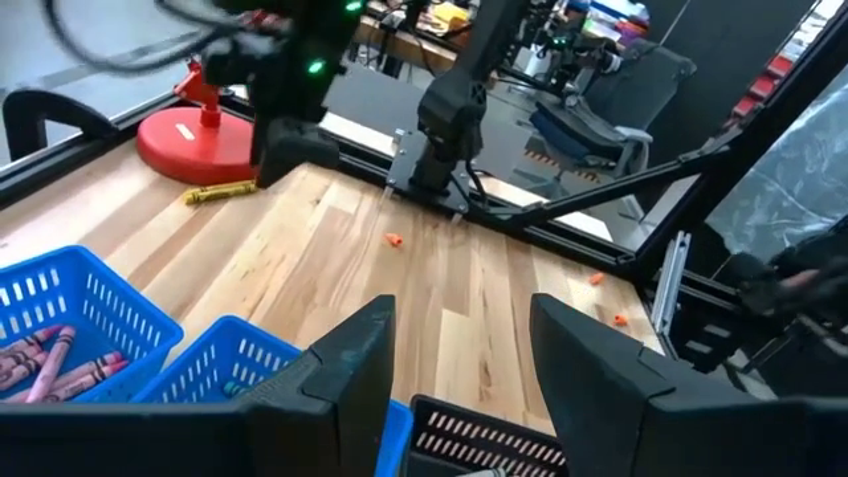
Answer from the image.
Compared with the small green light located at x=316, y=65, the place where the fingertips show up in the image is lower.
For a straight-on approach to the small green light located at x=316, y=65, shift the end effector 106 mm left and 72 mm up.
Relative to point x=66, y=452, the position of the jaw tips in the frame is higher.
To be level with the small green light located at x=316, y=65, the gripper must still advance 298 mm.
